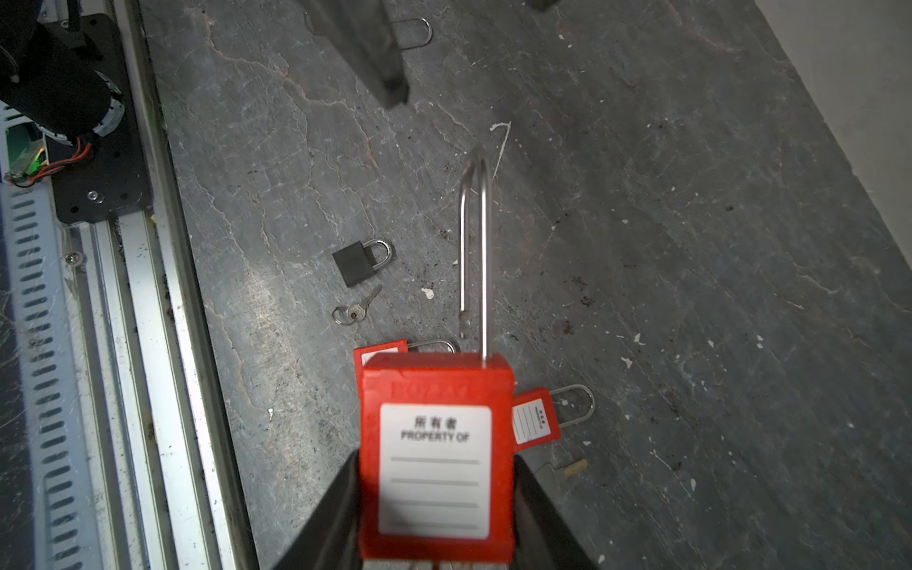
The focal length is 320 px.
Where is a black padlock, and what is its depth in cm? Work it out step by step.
Location: (356, 266)
Edges: (340, 271), (391, 246)
Size in the image = √((391 − 340)² + (271 − 246)²) = 57 px
Real size ≈ 5.1 cm
Distance = focal length × real size / size in the image = 320 × 5.1 / 57 = 28.6 cm
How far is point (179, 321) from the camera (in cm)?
27.8
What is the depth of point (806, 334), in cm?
32.6
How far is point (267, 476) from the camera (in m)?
0.262
